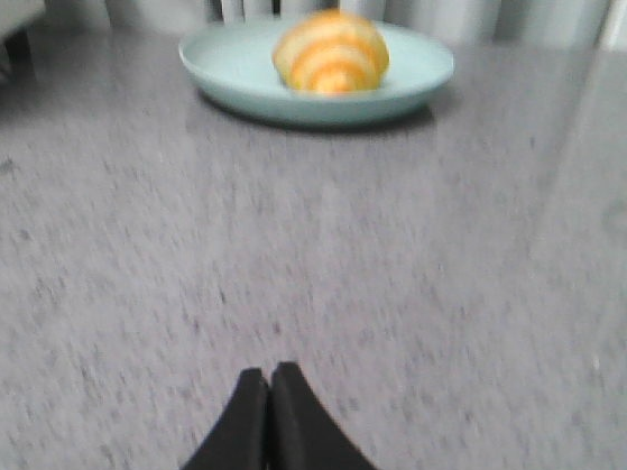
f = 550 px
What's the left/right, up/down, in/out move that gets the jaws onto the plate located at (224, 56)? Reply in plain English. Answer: About 3.4 centimeters to the left, 6.6 centimeters up and 38.9 centimeters forward.
